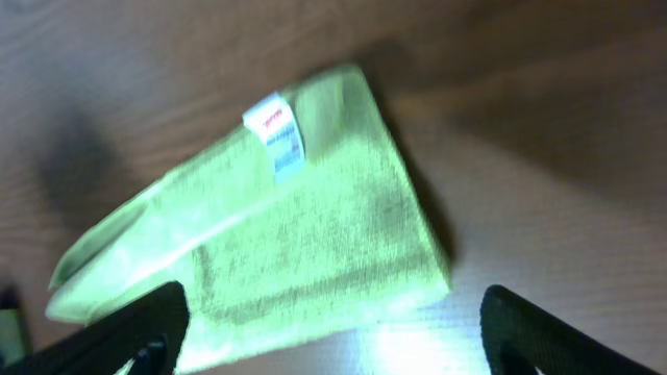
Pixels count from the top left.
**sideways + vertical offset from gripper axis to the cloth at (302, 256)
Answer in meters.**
Move 0.016 m to the left and 0.047 m down.

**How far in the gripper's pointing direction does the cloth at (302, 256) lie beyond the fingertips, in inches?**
Estimated 3.5 in.

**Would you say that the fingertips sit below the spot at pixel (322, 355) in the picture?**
No.

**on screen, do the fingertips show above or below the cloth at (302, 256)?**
The fingertips appear below the cloth at (302, 256) in the photo.

